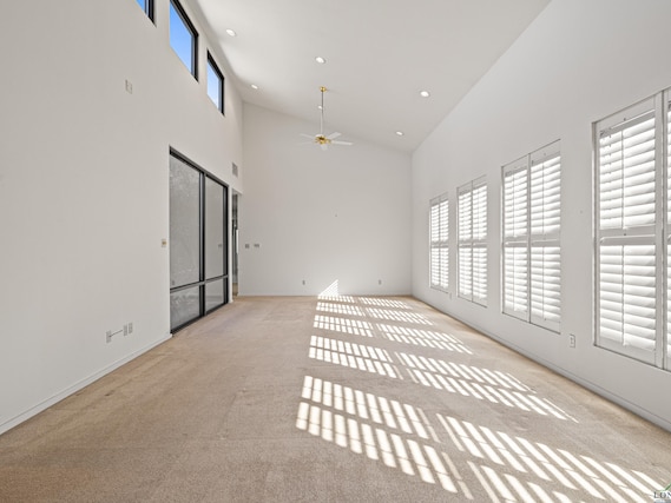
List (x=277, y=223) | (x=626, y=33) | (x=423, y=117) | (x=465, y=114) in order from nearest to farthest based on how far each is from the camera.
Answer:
(x=626, y=33) < (x=465, y=114) < (x=423, y=117) < (x=277, y=223)

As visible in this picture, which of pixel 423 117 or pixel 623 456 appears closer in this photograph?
pixel 623 456

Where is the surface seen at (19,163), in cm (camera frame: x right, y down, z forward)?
(-218, -61, 235)

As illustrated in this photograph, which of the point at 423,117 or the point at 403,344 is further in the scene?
the point at 423,117

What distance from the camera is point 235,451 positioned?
2.00 metres

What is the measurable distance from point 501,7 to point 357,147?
5.63 metres

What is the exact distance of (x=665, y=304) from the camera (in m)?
2.28

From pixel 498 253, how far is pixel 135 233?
4.41 metres

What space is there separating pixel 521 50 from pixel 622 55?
162 cm

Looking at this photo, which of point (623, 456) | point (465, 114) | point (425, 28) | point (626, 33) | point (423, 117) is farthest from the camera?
point (423, 117)

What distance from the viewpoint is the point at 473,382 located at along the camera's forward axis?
312cm

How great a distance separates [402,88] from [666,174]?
4367 millimetres

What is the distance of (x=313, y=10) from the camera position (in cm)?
454

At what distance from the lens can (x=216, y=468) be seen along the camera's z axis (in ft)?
6.08

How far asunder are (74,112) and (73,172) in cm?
52

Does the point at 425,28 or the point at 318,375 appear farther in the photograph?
the point at 425,28

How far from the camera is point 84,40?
302 cm

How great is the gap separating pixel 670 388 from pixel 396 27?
4.52 m

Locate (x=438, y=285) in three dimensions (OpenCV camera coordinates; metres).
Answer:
(2.11, 0.71, 7.14)

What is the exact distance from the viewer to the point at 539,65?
363 cm

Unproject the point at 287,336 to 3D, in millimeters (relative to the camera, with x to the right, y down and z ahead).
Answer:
(-680, 1188, 4818)

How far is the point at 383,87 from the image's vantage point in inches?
238

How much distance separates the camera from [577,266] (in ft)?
10.1
